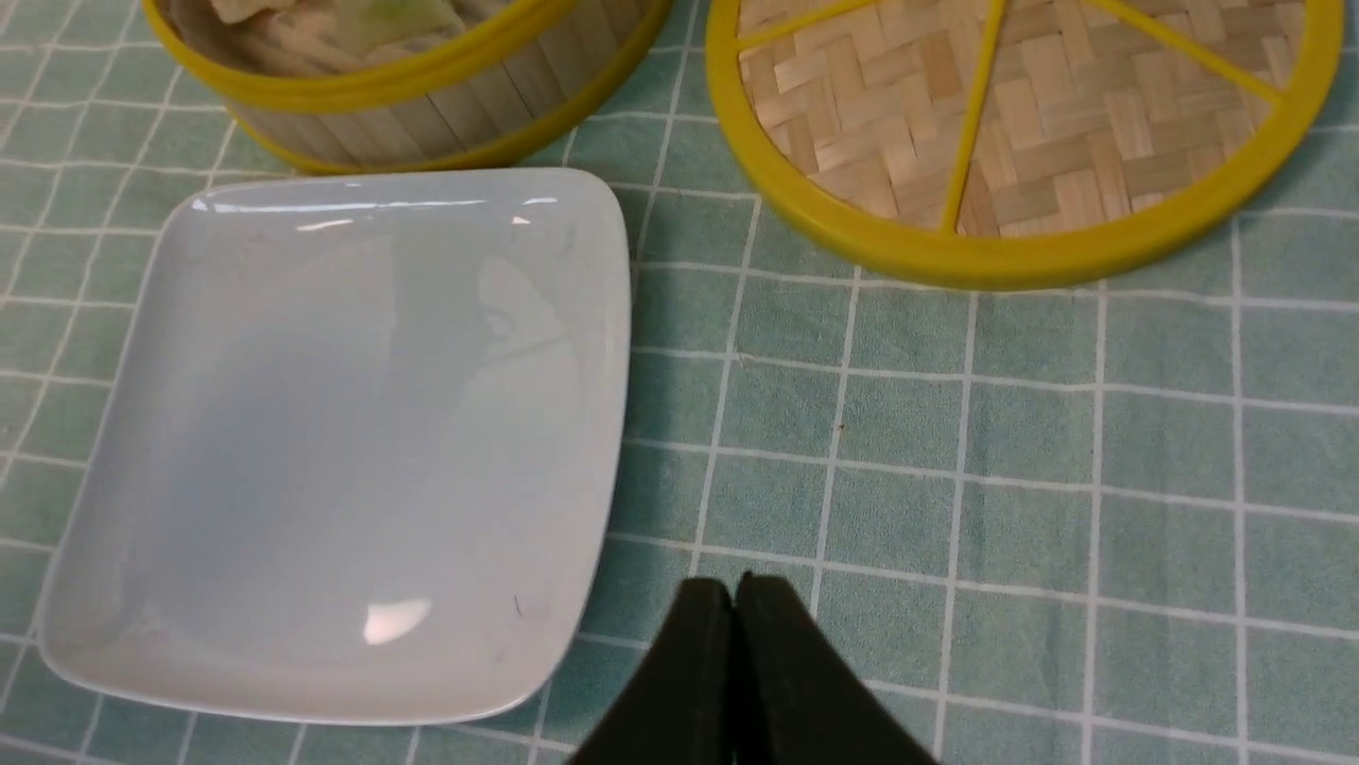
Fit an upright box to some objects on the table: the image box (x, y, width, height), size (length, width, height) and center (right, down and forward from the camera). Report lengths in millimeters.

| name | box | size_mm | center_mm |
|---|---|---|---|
| white square plate | [39, 170, 591, 555] | [237, 236, 20] | [-140, 18, 415] |

